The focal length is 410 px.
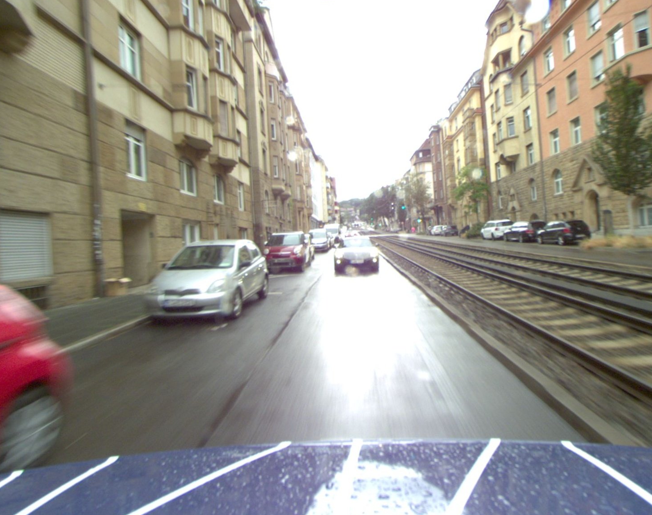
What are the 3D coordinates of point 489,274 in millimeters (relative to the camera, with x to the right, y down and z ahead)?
(4947, 508, 11867)

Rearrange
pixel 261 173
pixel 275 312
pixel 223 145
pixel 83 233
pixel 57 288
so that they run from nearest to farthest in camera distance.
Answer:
pixel 275 312
pixel 57 288
pixel 83 233
pixel 223 145
pixel 261 173

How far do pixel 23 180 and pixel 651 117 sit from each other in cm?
2689

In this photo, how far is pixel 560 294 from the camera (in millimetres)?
8663

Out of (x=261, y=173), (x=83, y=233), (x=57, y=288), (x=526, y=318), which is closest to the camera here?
(x=526, y=318)

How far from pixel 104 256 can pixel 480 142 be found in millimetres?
47374

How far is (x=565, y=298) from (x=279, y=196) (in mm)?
31437

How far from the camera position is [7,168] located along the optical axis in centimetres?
846

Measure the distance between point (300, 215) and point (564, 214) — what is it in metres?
30.1

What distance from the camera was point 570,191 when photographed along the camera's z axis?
28.9m

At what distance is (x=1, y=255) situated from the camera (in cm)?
846

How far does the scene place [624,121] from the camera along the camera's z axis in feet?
55.0

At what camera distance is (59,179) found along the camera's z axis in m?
9.89

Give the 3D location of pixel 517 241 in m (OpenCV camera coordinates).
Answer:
(14.21, -1.20, 28.90)

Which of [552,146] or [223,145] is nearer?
[223,145]

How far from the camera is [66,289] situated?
32.7 feet

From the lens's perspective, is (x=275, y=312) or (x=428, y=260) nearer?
(x=275, y=312)

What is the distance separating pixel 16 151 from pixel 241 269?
16.9ft

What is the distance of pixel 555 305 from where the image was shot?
7733 mm

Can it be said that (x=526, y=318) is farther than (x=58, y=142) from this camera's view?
No

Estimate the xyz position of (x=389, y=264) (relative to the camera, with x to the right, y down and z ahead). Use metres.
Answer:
(3.01, 0.29, 18.26)

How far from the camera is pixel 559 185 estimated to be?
31.3 m

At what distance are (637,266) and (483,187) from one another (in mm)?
29653
